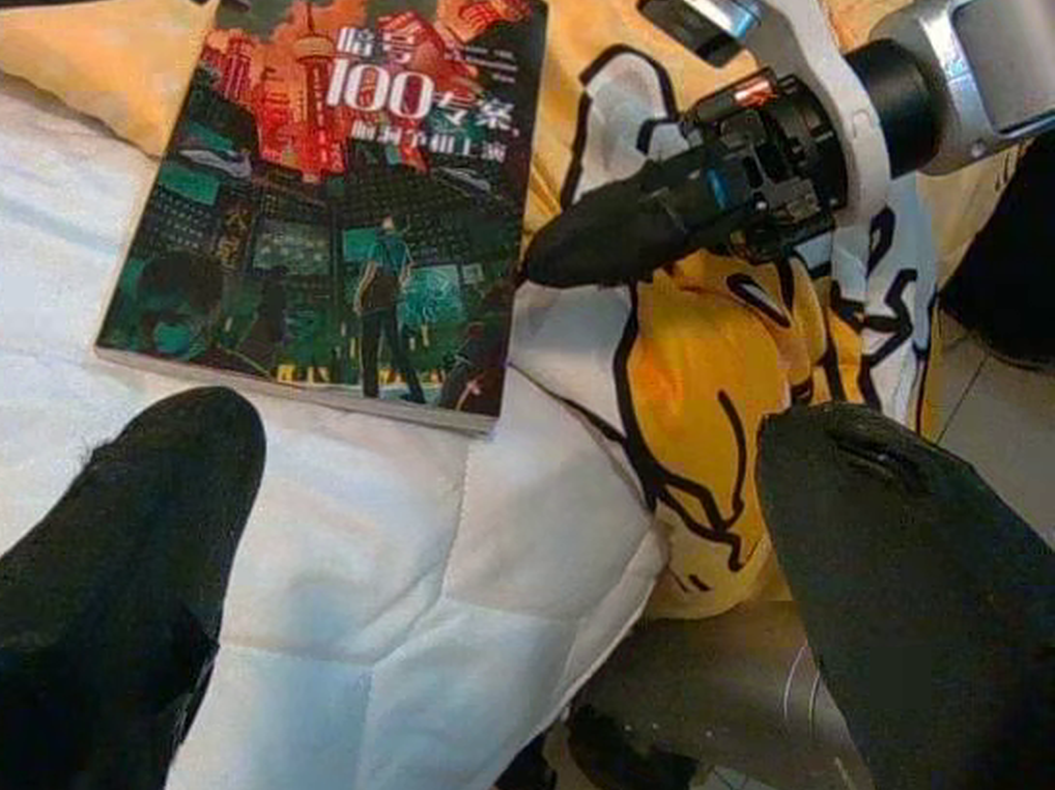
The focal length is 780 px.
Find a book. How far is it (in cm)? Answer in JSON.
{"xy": [341, 174], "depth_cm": 29.7}
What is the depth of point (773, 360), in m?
0.325
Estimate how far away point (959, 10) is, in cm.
23.4
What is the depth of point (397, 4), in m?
0.327
